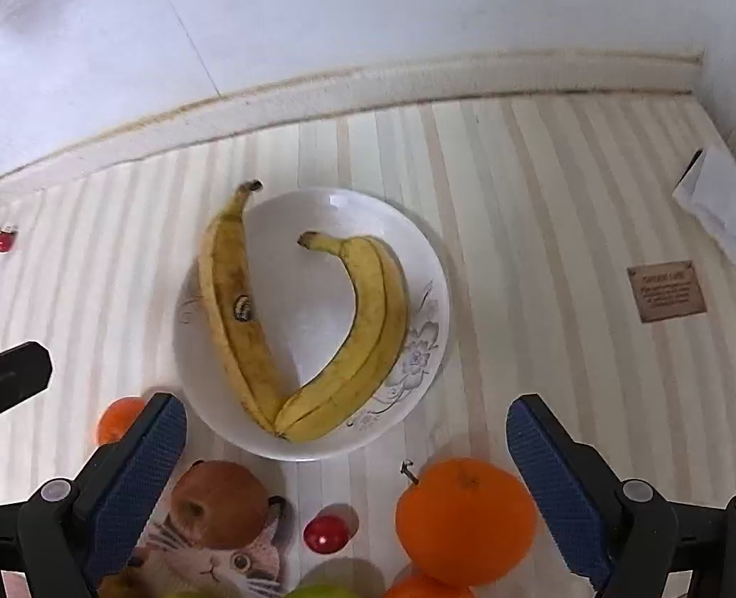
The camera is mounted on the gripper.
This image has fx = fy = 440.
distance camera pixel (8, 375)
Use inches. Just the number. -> 4.2
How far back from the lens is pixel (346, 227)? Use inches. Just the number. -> 13.7
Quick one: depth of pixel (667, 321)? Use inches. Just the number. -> 11.8
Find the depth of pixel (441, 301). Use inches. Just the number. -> 12.0
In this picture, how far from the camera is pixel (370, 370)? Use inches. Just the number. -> 11.3
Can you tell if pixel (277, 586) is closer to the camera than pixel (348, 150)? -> yes
